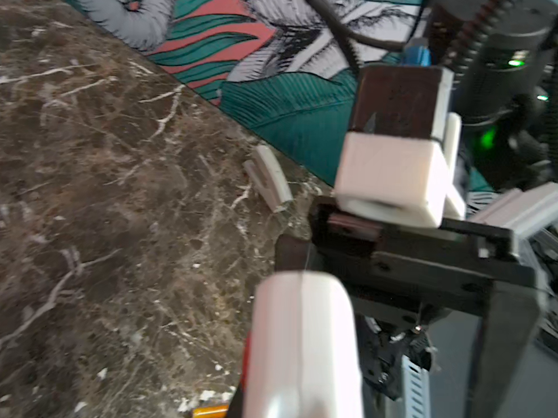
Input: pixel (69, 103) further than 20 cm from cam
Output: Yes
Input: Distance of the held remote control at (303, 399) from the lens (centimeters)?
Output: 6.6 cm
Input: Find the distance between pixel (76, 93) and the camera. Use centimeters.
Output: 55.4 cm
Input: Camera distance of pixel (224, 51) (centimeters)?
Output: 72.6 cm
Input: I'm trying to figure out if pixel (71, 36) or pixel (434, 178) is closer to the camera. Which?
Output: Pixel (434, 178)
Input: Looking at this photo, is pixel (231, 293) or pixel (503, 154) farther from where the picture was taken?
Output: Pixel (231, 293)
